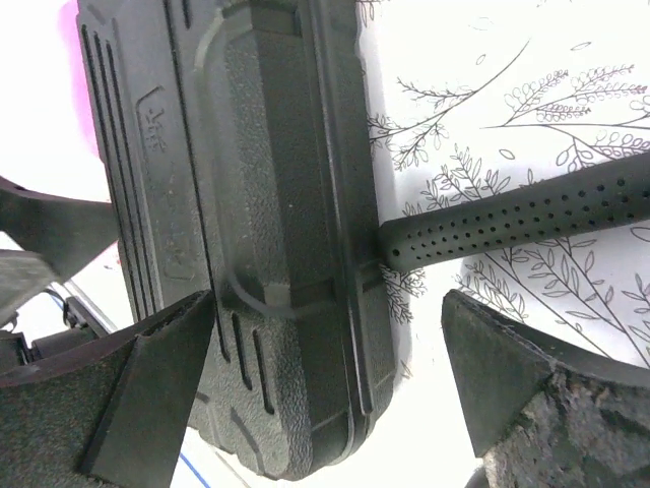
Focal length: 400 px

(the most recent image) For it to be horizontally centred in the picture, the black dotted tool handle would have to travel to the left.
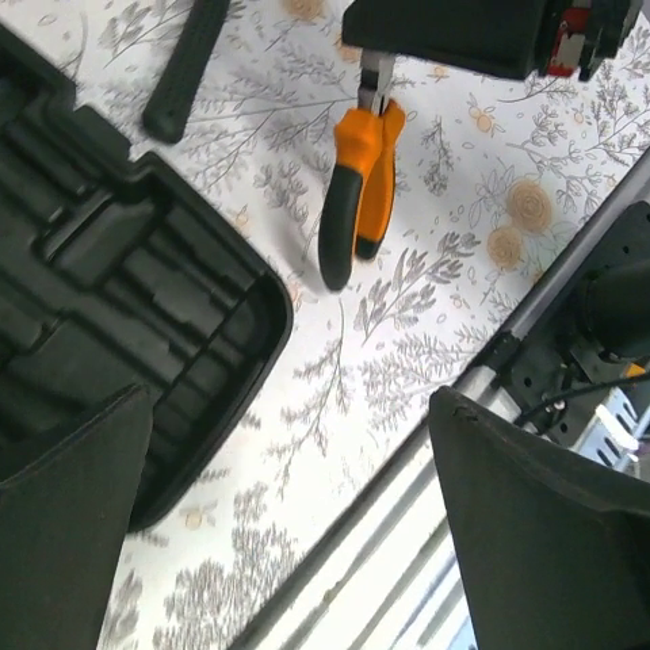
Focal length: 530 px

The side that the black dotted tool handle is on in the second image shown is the left.
